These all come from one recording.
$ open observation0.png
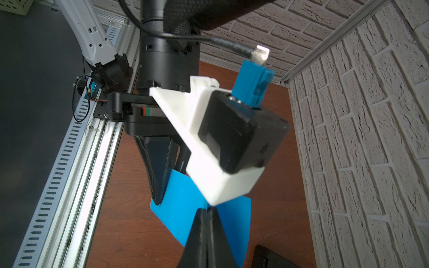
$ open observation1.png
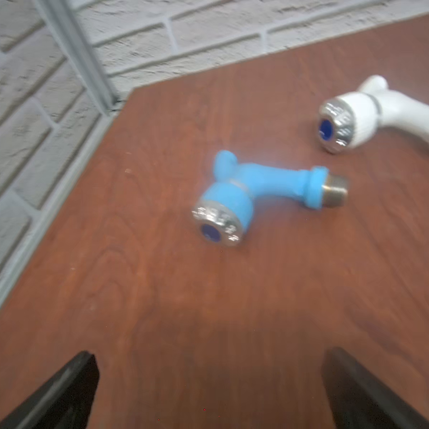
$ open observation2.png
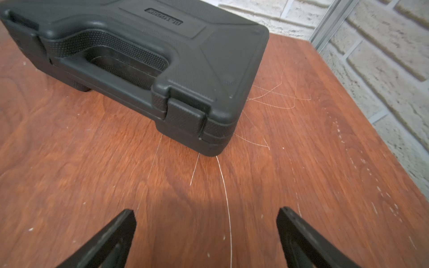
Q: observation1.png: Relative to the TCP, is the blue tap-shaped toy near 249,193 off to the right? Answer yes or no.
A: Yes
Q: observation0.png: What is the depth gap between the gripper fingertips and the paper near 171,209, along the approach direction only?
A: Looks like 0.041 m.
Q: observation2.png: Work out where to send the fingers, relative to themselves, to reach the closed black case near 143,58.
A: Head 0.063 m to the left, 0.082 m up and 0.095 m forward.
